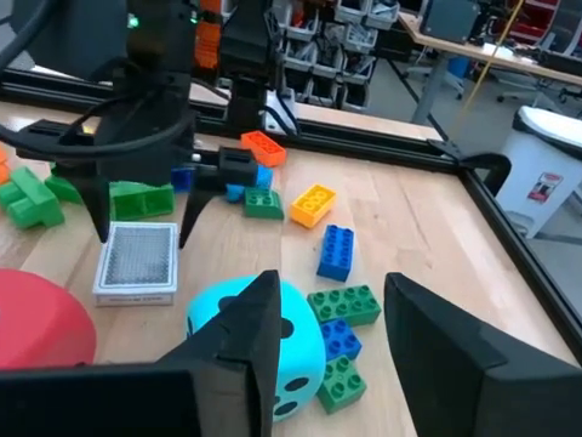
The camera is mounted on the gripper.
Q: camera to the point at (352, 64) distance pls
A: about 2.086 metres
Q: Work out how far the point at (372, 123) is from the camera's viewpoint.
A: about 0.732 metres
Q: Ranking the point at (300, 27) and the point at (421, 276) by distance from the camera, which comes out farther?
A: the point at (300, 27)
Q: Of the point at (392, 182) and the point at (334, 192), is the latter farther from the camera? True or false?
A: false
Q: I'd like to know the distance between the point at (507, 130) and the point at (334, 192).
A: about 3.432 metres
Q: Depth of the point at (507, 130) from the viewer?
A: about 3.317 metres
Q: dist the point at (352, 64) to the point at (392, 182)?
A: about 1.693 metres
